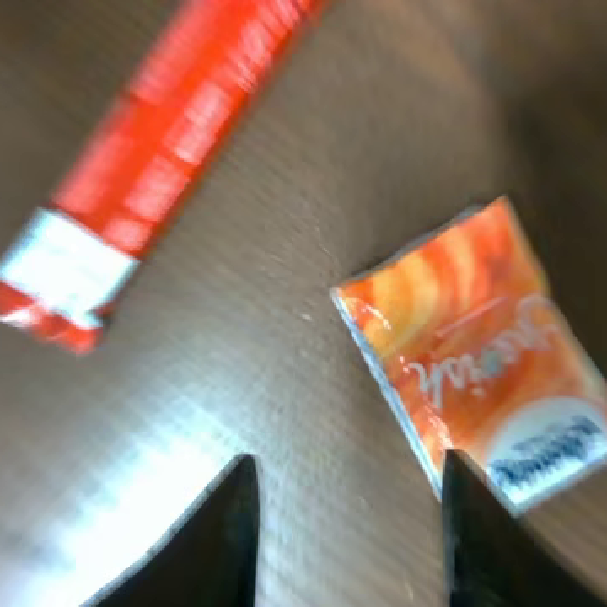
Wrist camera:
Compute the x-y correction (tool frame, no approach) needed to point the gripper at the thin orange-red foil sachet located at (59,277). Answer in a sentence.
Before approaching the thin orange-red foil sachet located at (59,277), the arm must first move 8 cm to the left and 1 cm up.
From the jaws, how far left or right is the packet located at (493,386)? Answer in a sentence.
Measured sideways from the fingers, the position of the packet located at (493,386) is 4 cm to the right.
